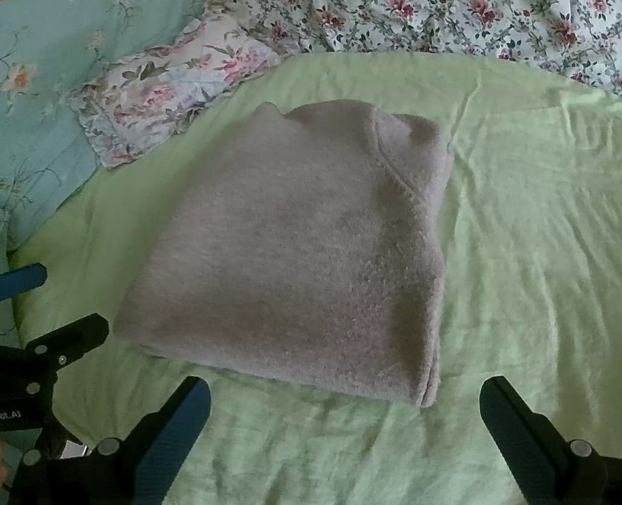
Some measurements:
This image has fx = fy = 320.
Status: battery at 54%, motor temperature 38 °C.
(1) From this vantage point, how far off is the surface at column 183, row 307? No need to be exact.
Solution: approximately 208 millimetres
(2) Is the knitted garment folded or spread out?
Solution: Folded, lying flat
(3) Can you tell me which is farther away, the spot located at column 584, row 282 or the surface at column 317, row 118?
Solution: the surface at column 317, row 118
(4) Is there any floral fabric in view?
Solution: Yes, there is floral fabric near the top of the photo.
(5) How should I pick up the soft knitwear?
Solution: Gently grip a folded edge and lift slowly
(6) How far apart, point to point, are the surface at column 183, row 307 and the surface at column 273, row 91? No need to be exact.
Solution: approximately 446 millimetres
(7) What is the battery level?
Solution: The battery is at 54%.
